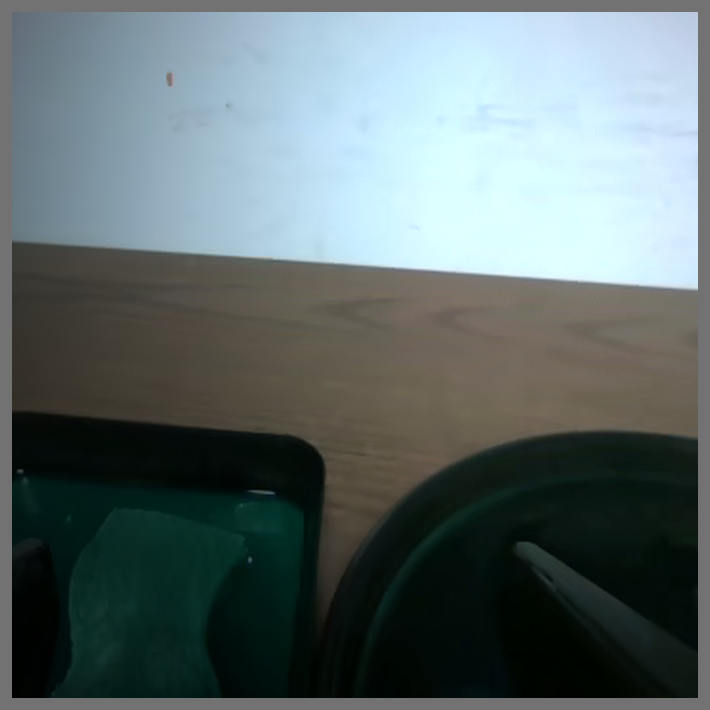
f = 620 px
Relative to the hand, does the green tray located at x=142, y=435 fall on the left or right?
left

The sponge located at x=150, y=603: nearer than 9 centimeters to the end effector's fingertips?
no

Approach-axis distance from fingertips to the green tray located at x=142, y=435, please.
21 centimeters

